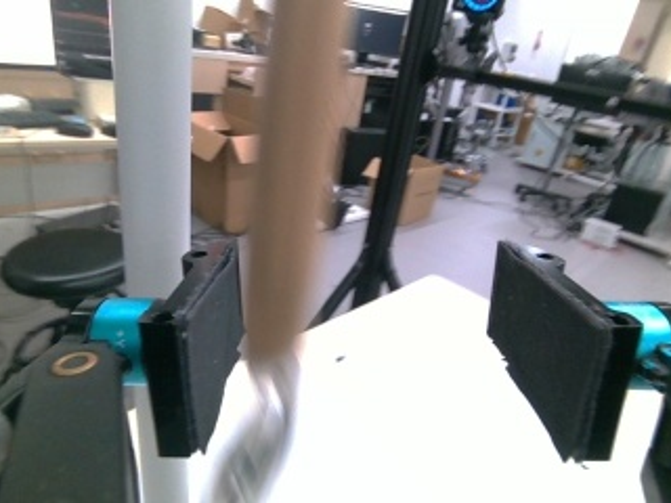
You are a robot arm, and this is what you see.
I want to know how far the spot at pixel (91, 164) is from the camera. 1.75 m
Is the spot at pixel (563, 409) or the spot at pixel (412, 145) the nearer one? The spot at pixel (563, 409)
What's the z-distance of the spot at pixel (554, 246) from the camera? 2.96 m
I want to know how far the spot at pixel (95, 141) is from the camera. 1.35 m
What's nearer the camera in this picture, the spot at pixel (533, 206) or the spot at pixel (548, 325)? The spot at pixel (548, 325)
